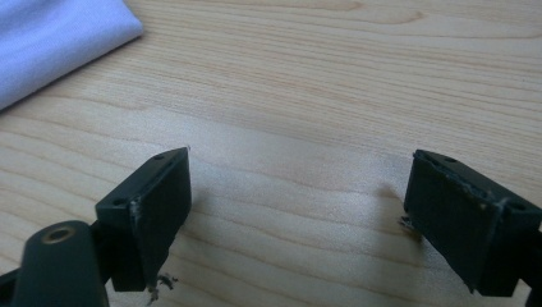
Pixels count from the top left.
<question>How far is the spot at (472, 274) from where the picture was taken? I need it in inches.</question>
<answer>2.5 inches.</answer>
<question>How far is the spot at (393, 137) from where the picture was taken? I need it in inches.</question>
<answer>4.6 inches.</answer>
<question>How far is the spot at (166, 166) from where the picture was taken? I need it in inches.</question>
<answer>3.0 inches.</answer>
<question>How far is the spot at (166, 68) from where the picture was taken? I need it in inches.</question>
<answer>5.3 inches.</answer>
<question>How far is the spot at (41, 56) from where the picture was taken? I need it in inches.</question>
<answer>4.8 inches.</answer>
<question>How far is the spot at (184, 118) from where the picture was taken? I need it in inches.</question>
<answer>4.7 inches.</answer>
